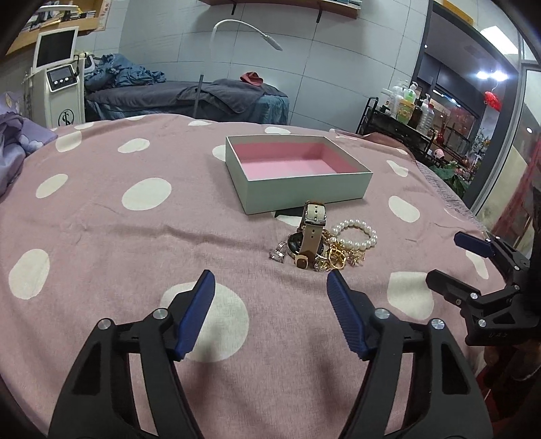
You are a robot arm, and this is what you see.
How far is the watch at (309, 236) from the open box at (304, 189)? approx. 9.3 cm
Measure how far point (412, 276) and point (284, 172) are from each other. approx. 25.4 cm
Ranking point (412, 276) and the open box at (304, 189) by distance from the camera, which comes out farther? the open box at (304, 189)
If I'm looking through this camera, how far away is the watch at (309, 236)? approx. 18.5 cm
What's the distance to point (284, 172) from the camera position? approx. 34.7 cm
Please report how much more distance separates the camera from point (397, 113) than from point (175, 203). approx. 55.1 cm
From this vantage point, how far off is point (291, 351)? approx. 12.6 cm
